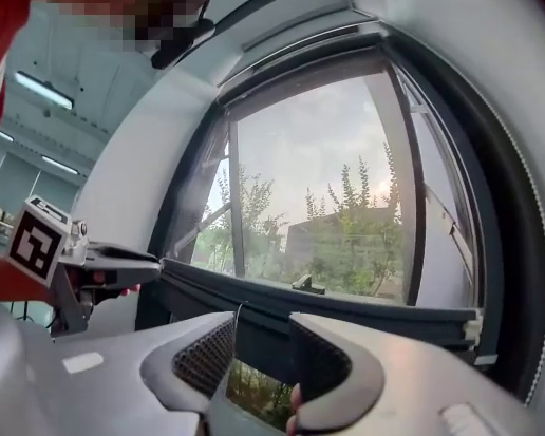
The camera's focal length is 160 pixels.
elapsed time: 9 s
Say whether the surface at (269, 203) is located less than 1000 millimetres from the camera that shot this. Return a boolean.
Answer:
true
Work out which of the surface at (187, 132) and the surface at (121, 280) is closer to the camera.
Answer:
surface at (121, 280)
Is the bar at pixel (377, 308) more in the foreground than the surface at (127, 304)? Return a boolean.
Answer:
true
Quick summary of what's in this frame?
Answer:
A wrist-view shot of gripper jaws in front of a dark-framed window that's tilted open, with green shrubs and a cloudy sky outside and another gripper with a black-and-white marker cube at the left.
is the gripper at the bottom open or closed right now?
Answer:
Partly open.
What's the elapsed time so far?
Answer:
The elapsed time is 9 s.
